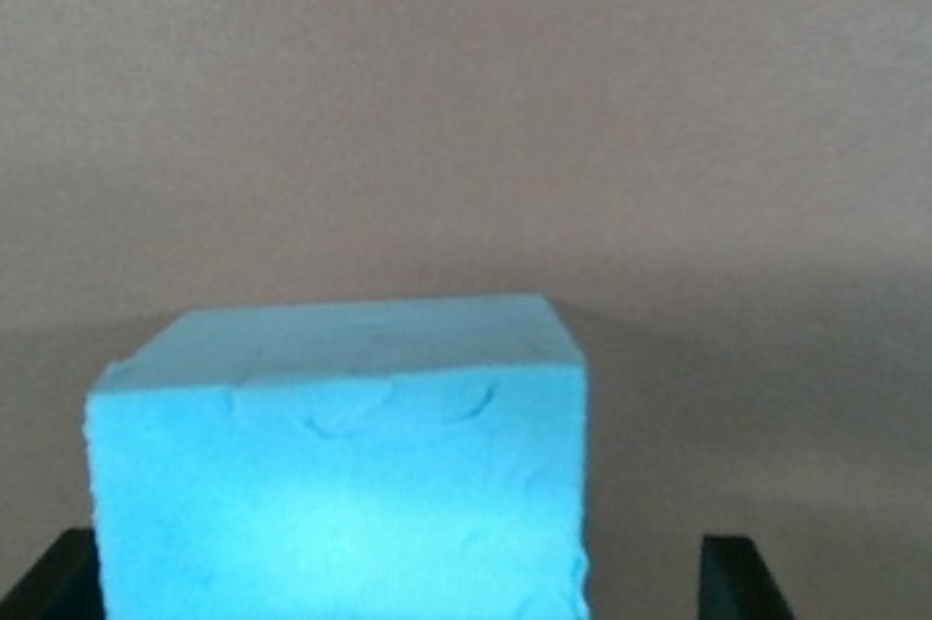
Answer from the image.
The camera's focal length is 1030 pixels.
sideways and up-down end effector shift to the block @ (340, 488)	Left: 0.7 centimetres / up: 2.8 centimetres.
